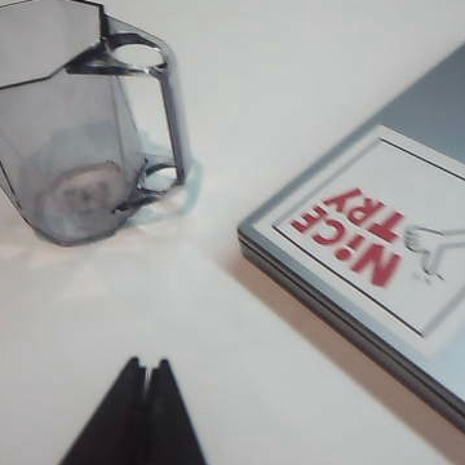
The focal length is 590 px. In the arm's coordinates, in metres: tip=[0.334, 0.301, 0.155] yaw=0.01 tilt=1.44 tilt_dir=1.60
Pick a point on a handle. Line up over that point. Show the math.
Handle: pixel (98, 60)
Spot straight below the gripper: below the picture
Offset right in the picture ≈ -0.041 m
Offset up in the picture ≈ 0.156 m
Picture right, in the arm's axes = (cos(yaw), sin(yaw)) = (cos(0.01), sin(0.01)) = (1.000, 0.010)
Picture up, in the arm's axes = (-sin(yaw), cos(yaw)) = (-0.010, 1.000)
Move = offset right × picture right + offset up × picture up = -0.041 × (1.000, 0.010) + 0.156 × (-0.010, 1.000) = (-0.043, 0.156) m
New position = tip + move = (0.334, 0.301) + (-0.043, 0.156) = (0.291, 0.457) m
Length of the move = √((-0.043)² + 0.156²) = 0.162 m
Lined up before moving (within 0.02 m)? 0.162 ≥ 0.02, so no
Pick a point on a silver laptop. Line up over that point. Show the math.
Silver laptop: pixel (446, 237)
Spot straight below the gripper: below the picture
Offset right in the picture ≈ 0.092 m
Offset up in the picture ≈ 0.117 m
Picture right, in the arm's axes = (cos(yaw), sin(yaw)) = (cos(0.01), sin(0.01)) = (1.000, 0.010)
Picture up, in the arm's axes = (-sin(yaw), cos(yaw)) = (-0.010, 1.000)
Move = offset right × picture right + offset up × picture up = 0.092 × (1.000, 0.010) + 0.117 × (-0.010, 1.000) = (0.091, 0.118) m
New position = tip + move = (0.334, 0.301) + (0.091, 0.118) = (0.425, 0.419) m
Length of the move = √(0.091² + 0.118²) = 0.149 m
Lined up before moving (within 0.02 m)? 0.149 ≥ 0.02, so no
